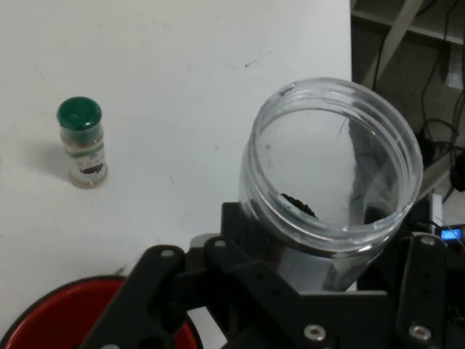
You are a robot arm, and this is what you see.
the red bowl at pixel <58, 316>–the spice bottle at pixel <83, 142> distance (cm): 14.8
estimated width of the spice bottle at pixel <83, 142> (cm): 3.5
